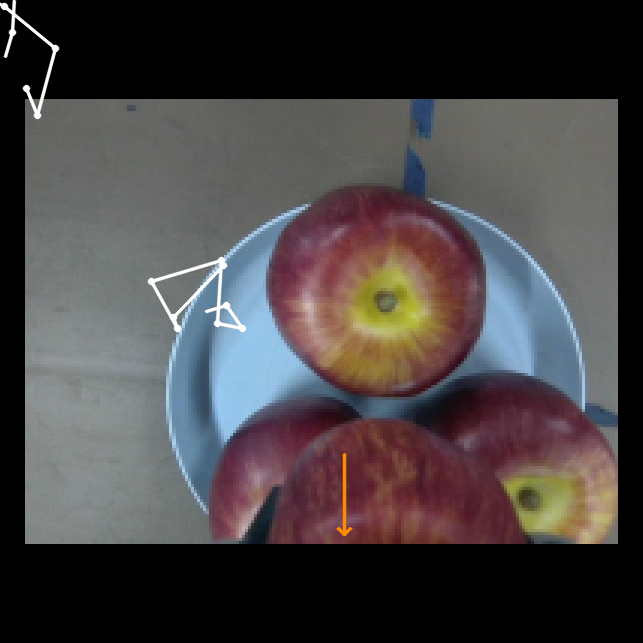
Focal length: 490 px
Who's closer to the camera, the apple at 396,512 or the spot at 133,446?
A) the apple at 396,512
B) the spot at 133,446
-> A
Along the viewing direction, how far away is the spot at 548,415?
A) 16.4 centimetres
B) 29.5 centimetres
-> A
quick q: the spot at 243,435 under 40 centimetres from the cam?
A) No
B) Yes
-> B
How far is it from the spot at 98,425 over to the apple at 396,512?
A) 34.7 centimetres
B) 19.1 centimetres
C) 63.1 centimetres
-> B
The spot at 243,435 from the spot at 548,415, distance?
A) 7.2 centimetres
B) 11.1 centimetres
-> B
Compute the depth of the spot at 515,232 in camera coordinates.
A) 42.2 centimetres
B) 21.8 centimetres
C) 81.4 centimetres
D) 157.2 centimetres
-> B
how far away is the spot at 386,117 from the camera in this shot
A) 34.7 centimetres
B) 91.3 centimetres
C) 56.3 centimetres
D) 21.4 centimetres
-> D
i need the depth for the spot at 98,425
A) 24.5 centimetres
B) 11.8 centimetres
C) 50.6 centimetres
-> A
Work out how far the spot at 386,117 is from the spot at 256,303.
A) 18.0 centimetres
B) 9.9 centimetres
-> B
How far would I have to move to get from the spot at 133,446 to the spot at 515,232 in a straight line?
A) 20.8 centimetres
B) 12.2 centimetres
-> A
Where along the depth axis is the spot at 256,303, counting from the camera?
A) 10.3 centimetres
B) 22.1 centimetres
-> B
